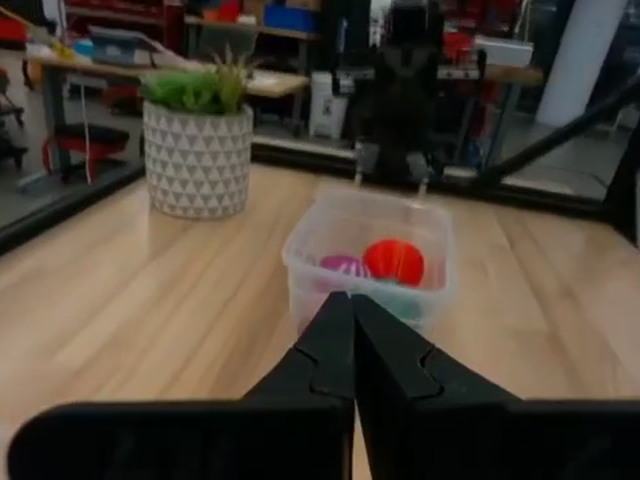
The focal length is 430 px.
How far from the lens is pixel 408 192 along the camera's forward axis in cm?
72.9

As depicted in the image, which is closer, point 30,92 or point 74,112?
point 74,112

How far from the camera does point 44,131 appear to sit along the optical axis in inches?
137.55

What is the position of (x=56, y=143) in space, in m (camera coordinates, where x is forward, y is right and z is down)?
(2.831, -1.760, -0.646)

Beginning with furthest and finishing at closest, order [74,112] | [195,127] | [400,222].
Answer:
[74,112], [195,127], [400,222]

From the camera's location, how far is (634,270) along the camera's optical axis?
22.52 inches

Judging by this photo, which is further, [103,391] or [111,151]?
[111,151]

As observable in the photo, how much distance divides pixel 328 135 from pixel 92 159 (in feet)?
8.174

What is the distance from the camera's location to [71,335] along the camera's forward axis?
327 mm

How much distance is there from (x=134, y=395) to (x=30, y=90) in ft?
15.041

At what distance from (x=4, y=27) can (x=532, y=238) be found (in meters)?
2.979

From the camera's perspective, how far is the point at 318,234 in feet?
1.352

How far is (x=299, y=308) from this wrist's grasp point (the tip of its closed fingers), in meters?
0.216

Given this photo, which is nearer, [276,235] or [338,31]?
[276,235]

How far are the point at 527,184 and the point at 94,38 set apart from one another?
236.8cm

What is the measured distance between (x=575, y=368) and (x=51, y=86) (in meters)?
3.335

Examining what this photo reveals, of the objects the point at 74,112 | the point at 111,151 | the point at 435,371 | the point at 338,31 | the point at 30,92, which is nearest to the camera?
the point at 435,371

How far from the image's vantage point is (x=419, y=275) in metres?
0.384

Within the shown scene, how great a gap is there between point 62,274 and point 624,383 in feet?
1.667

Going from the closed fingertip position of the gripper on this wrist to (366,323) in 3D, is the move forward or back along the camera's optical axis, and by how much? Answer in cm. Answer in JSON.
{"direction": "back", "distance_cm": 2.2}

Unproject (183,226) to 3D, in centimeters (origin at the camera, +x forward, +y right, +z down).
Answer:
(51.9, -16.5, -1.7)

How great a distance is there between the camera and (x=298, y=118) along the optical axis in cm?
488.6

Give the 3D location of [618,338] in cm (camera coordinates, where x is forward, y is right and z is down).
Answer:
(42.1, 29.0, 9.6)

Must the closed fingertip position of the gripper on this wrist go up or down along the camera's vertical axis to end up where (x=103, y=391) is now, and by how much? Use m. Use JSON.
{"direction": "down", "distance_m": 0.082}

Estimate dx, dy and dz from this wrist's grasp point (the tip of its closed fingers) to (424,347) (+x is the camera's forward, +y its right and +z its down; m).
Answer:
(-0.034, 0.011, -0.001)

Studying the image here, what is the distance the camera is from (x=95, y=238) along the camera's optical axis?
18.42 inches

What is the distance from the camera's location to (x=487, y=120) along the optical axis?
11.087 ft
